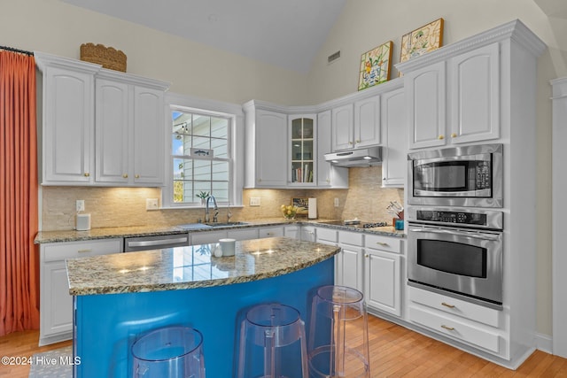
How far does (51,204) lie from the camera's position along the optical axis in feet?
10.6

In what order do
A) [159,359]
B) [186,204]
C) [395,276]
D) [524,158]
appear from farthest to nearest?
1. [186,204]
2. [395,276]
3. [524,158]
4. [159,359]

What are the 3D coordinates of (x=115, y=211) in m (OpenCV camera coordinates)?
(-1.91, 0.25, 3.61)

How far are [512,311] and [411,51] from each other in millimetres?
2830

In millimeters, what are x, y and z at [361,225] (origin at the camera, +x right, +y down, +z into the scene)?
(949, 440, 3836)

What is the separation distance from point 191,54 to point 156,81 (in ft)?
3.08

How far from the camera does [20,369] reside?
7.77 ft

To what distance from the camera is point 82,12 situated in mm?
3449

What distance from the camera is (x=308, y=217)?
15.5 feet

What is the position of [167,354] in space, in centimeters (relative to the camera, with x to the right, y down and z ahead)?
(-51, 73, 140)

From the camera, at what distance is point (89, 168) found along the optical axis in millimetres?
3125

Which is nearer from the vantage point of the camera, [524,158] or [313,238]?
[524,158]

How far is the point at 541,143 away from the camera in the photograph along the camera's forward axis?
9.05ft

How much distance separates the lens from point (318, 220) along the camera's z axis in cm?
441

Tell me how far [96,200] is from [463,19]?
4346 millimetres

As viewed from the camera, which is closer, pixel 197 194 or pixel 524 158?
pixel 524 158

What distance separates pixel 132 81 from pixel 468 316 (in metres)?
3.89

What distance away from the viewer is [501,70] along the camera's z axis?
245 centimetres

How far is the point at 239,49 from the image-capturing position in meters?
4.55

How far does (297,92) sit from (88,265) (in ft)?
14.1

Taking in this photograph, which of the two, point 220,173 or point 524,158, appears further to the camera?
point 220,173

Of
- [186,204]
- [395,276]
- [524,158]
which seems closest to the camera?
[524,158]

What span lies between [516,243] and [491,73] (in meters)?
1.35
